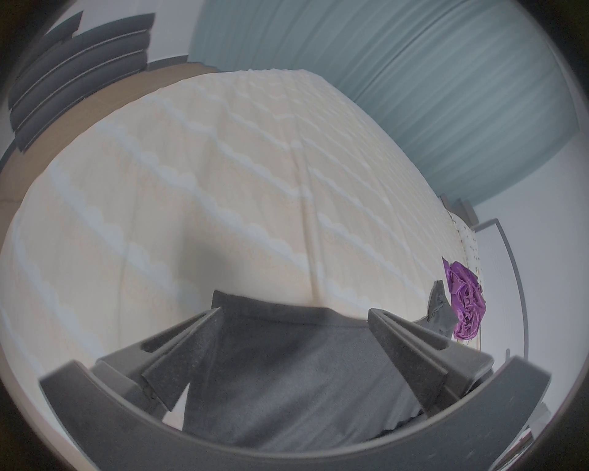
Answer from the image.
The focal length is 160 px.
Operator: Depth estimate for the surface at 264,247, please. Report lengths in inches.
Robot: Around 5.9in.
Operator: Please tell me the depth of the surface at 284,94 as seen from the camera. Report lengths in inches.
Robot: Roughly 12.3in from the viewpoint.
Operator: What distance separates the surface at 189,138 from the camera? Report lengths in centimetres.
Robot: It's roughly 14.9cm from the lens.
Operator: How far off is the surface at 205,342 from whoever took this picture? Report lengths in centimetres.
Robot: 7.0cm or so.
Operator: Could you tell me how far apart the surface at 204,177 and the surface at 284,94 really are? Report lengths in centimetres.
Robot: About 34.1cm apart.
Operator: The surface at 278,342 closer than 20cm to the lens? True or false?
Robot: True
